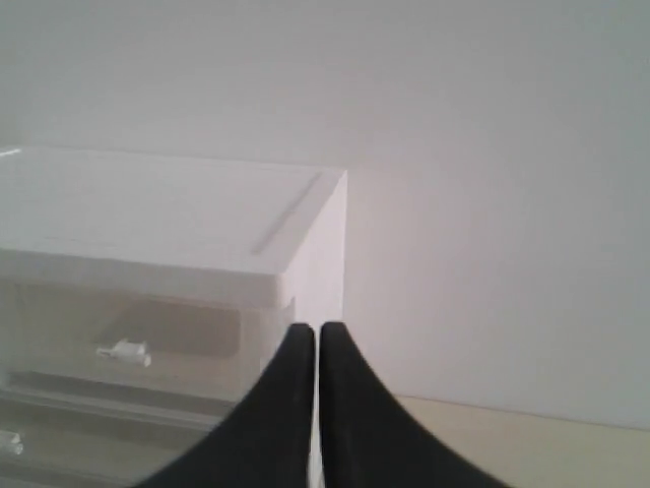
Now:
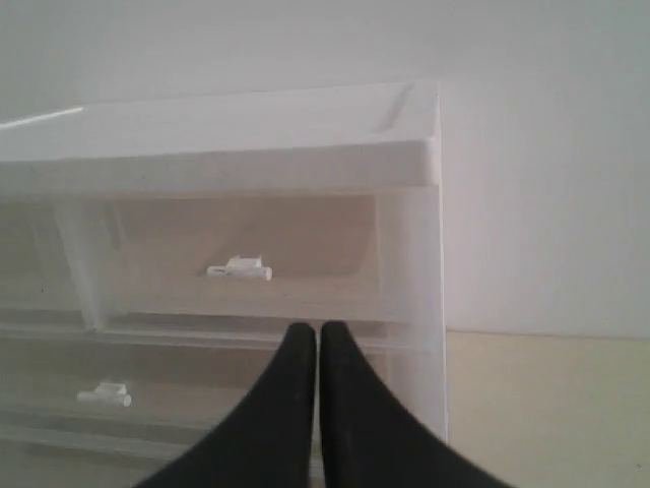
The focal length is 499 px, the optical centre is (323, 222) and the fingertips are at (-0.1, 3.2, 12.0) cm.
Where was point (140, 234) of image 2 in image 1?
[41, 310]
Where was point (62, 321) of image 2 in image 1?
out of view
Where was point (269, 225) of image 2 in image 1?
[154, 316]
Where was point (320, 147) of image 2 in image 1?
[195, 269]
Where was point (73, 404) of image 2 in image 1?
out of view
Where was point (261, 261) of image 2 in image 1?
[144, 347]
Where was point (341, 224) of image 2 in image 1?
[215, 322]
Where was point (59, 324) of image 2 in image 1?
out of view
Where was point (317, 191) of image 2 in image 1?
[190, 302]
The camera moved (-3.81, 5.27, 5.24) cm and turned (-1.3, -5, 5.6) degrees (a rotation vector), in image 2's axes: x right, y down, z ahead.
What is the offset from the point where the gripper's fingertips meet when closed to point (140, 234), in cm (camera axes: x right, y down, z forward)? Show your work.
Same point in image 1: (41, 310)
Lens distortion: small
Corrected for the turn = (41, 310) rotated by (1.3, 5, -5.6) degrees = (106, 319)
Shift in y = 319 − 234 = 85 px
Pixels from centre = 319 − 222 = 97 px
Depth = (focal length × move down − pixels from centre × move ahead) / shift = (499 × 5.27 − 97 × 5.24) / 85 = (2629.73 − 508.28) / 85 = 2121.45 / 85 = 25.0 cm
Right of the camera = (x − centre x) × depth / focal length = (140 − 323) × 25.0 / 499 = -9.2 cm
Down from the camera = (y − centre y) × depth / focal length = (234 − 222) × 25.0 / 499 = 0.6 cm
Offset = (right, down, depth) − fingertips = (-9.2, 0.6, 25.0) − (-0.1, 3.2, 12.0) = (-9.1, -2.6, 13.0) cm
If I closed now, would that point be between the fingertips? no
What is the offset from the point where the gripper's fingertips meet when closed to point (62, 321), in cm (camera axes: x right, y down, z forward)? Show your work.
Same point in image 1: out of view, so can't triangulate
Estimated depth ≈ 28.1 cm
Right of the camera ≈ -14.5 cm
Down from the camera ≈ 5.5 cm
Offset = (right, down, depth) − fingertips = (-14.5, 5.5, 28.1) − (-0.1, 3.2, 12.0) = (-14.4, 2.3, 16.1) cm
If I closed now, would that point be between the fingertips? no
